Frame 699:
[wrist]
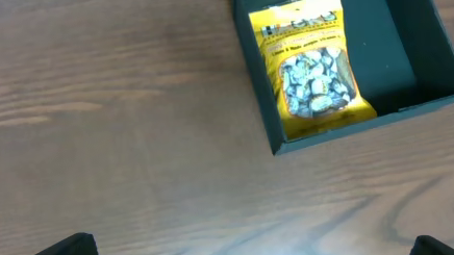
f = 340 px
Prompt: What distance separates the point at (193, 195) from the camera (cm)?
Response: 38.6

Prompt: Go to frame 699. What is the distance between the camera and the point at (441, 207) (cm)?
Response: 36.9

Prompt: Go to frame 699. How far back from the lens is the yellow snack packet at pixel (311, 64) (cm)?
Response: 37.5

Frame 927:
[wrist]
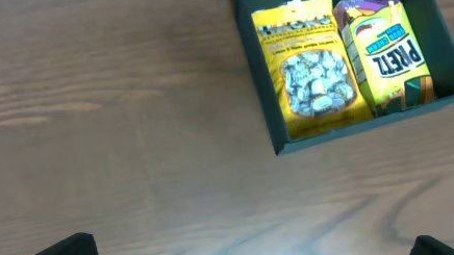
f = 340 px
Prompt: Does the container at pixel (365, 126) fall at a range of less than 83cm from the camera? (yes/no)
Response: Yes

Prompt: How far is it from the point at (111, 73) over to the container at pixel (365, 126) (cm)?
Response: 29.8

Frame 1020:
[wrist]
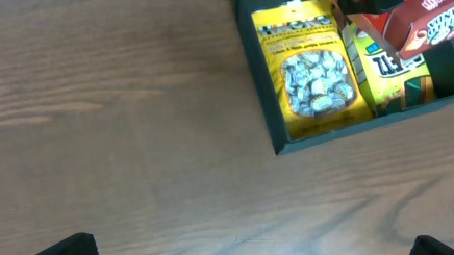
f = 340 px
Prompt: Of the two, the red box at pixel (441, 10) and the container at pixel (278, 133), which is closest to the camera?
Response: red box

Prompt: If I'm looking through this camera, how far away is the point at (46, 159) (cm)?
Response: 40.1

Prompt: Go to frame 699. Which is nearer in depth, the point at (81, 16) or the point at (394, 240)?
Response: point at (394, 240)

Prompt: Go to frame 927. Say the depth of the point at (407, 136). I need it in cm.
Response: 38.7

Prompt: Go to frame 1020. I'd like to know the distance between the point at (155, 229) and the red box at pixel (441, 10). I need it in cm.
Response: 34.1

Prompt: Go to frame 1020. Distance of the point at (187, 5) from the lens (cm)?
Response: 43.3

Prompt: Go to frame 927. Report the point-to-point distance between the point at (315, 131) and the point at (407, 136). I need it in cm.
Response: 11.5

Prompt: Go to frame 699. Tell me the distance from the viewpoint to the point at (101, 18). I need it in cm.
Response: 43.4

